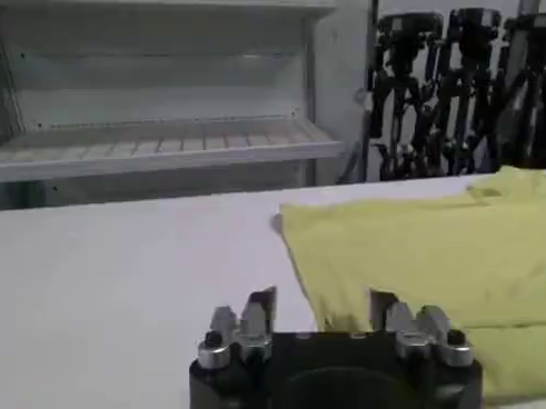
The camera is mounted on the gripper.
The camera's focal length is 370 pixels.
The range from the camera to the surface at (492, 118) is 137.2 centimetres.
Taking depth into account, the surface at (201, 335) and the surface at (492, 118) are 149.7 centimetres apart.
The distance from the camera to the surface at (15, 80) is 113.0 centimetres.
